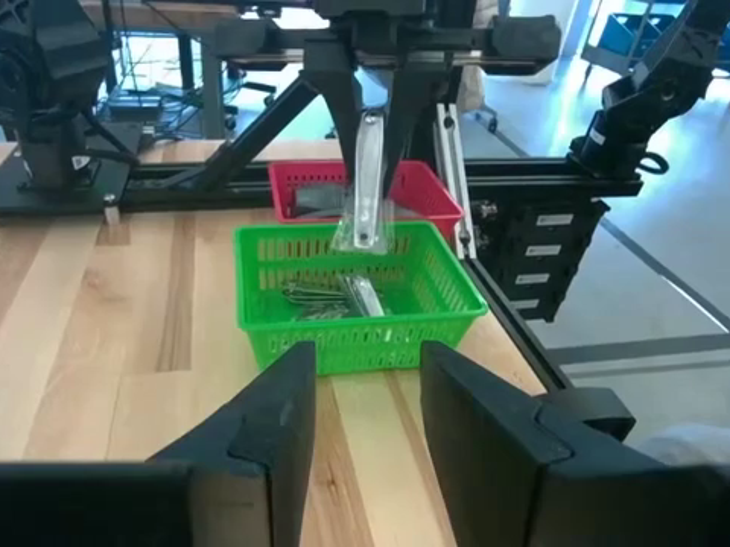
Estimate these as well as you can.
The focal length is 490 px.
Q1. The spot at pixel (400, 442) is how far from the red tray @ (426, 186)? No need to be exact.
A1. 25 centimetres

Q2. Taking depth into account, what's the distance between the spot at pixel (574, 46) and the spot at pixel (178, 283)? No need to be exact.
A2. 469 centimetres

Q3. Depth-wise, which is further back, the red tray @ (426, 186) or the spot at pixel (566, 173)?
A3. The spot at pixel (566, 173)

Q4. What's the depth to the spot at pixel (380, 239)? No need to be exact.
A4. 28 centimetres

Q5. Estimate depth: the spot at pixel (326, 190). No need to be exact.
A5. 45 centimetres

